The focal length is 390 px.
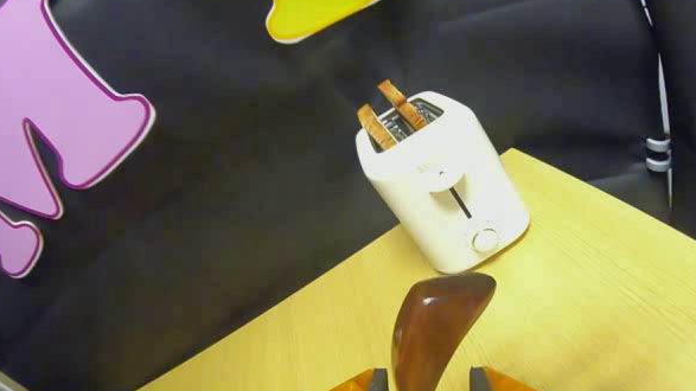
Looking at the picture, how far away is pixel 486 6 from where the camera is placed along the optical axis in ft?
1.43

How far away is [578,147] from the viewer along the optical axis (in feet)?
1.75

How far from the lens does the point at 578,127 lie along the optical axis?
0.51 meters

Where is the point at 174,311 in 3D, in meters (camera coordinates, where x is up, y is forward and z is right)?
(-0.209, 0.562, -0.295)

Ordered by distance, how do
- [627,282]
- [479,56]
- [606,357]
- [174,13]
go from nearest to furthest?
1. [606,357]
2. [627,282]
3. [174,13]
4. [479,56]

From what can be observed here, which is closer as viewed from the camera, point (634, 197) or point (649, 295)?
point (649, 295)

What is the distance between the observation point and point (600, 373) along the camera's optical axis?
0.692ft

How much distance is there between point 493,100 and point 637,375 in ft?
1.51

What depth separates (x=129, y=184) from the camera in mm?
436

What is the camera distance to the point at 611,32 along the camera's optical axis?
40.3cm

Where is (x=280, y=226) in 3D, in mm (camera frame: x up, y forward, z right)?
(-52, 557, -101)

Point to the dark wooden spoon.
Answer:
(434, 344)

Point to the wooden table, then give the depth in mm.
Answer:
(659,344), 193 mm

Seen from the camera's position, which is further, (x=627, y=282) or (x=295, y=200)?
(x=295, y=200)

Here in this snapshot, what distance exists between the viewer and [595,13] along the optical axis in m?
0.39

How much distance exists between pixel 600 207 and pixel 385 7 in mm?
389

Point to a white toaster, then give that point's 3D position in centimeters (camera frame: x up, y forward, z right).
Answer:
[444, 183], at (1.4, 35.1, 9.0)

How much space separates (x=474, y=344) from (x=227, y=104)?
16.13 inches

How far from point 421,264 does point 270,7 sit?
16.14 inches

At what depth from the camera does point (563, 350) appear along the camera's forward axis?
0.25m
